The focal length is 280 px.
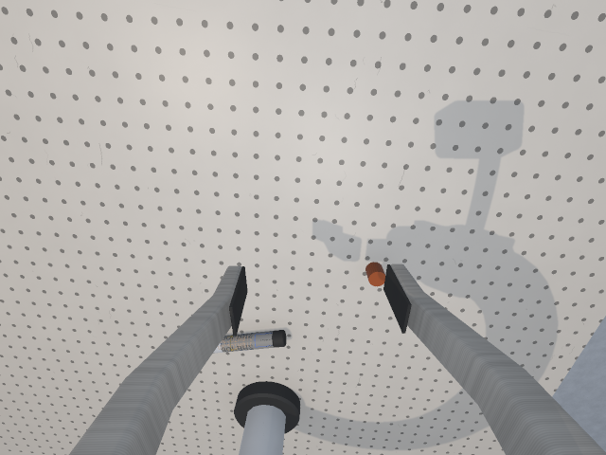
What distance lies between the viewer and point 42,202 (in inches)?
10.97

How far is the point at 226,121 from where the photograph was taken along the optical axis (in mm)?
240

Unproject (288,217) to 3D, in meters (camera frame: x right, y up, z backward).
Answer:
(-0.015, 0.010, -0.274)

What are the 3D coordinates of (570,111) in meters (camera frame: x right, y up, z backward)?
(0.218, 0.094, -0.226)

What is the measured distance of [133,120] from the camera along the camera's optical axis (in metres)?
0.24

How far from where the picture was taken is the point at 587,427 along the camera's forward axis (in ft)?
5.36

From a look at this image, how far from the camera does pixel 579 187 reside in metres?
0.25

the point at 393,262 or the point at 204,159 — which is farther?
the point at 393,262

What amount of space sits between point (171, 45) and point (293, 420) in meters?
0.44

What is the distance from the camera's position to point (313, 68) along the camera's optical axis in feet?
0.72

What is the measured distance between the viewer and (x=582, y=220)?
26.3 cm

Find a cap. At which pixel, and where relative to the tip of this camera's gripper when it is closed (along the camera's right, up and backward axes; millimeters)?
[375, 274], offset (64, -16, -107)

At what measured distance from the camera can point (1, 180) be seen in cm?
27.1

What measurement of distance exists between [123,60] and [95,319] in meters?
0.30

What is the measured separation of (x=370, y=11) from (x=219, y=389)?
45.5cm

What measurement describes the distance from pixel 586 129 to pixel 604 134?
0.054ft

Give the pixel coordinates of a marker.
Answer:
[252,341]

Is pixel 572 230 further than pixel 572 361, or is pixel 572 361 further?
pixel 572 361

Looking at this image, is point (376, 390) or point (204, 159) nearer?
point (204, 159)
